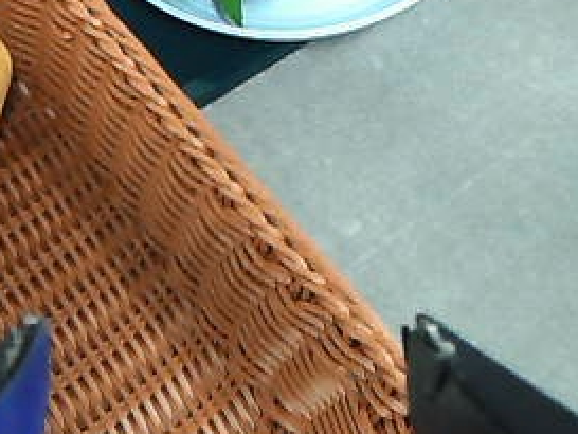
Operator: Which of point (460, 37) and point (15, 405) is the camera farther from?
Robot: point (460, 37)
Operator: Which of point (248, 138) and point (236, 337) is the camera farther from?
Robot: point (248, 138)
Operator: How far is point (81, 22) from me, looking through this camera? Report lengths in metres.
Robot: 0.36 metres
